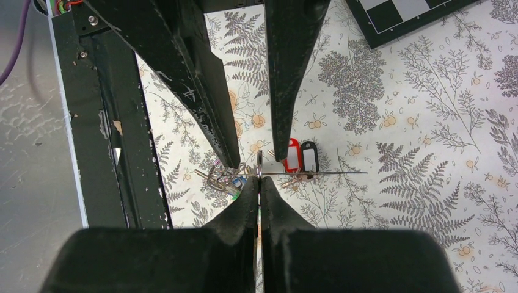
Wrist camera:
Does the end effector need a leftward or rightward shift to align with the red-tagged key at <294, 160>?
My answer: right.
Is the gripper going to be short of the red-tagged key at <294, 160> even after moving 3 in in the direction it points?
Yes
